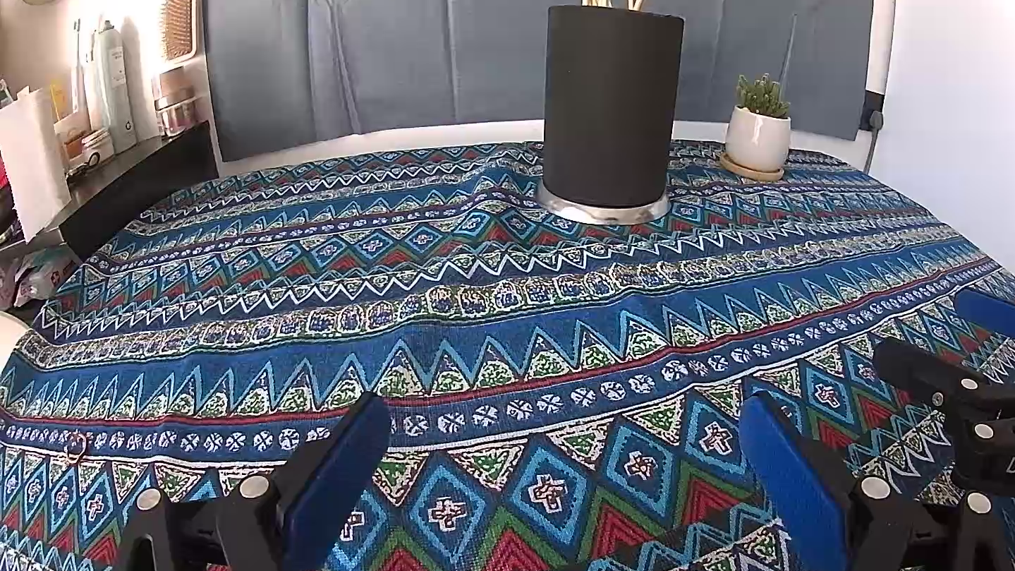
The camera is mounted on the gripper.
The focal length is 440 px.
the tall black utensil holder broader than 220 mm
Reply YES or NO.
NO.

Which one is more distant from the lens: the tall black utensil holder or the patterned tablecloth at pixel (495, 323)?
The tall black utensil holder.

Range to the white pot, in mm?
447 mm.

